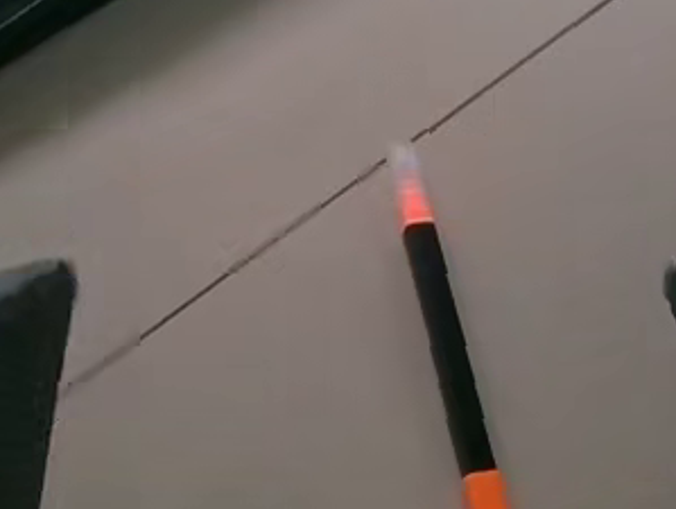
1. Please report the distance between the lens and point [109, 143]. [mm] Roughly is fine.
Estimated at 294 mm.
2. Along the viewing direction, how far away is point [5, 75]? [mm] Roughly is fine.
Around 311 mm.
3. Taking depth into account, what's the distance between point [109, 143] and point [582, 231]? [mm] Roughly is fine.
About 157 mm, straight-line.
4. Quick one: depth of point [548, 96]? [mm] Roughly is fine.
It's 324 mm away.
5. Find the real distance, not the image one, between point [254, 200] and point [5, 75]. [mm] Roughly is fine.
I get 105 mm.
6. Is the camera closer to point [582, 231] than to point [66, 313]?
no
